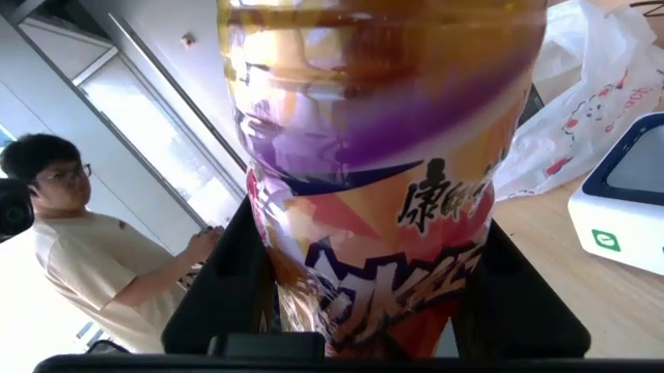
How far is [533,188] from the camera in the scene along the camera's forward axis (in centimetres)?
39.5

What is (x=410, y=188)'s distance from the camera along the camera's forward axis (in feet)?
0.211

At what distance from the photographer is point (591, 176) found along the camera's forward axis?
27.8 centimetres

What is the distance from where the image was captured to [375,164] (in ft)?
0.201

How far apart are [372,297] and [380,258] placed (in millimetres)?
11

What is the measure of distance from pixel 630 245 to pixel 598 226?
0.076 ft

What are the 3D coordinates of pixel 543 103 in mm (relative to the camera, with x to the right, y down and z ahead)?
(325, -127, 516)

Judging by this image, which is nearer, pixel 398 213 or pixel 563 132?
pixel 398 213

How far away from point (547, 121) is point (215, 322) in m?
0.426

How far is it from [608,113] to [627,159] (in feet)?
0.443

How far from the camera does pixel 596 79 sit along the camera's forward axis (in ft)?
1.213

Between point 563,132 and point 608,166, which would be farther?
point 563,132

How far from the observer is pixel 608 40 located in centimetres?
38.8

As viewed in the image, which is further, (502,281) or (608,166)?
(608,166)

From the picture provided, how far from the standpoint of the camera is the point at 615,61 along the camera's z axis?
37.3cm

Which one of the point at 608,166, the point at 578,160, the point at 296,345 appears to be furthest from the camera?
the point at 578,160

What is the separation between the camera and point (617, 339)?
23.1 cm

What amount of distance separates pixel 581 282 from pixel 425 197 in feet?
0.966

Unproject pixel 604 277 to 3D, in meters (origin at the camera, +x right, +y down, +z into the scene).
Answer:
(0.219, 0.073, 0.269)

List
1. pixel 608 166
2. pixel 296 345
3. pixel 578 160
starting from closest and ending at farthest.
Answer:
1. pixel 296 345
2. pixel 608 166
3. pixel 578 160

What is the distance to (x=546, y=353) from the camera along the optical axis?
0.206 feet

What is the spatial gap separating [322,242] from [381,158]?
0.073 feet

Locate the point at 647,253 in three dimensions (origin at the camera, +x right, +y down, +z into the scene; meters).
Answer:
(0.225, 0.047, 0.239)
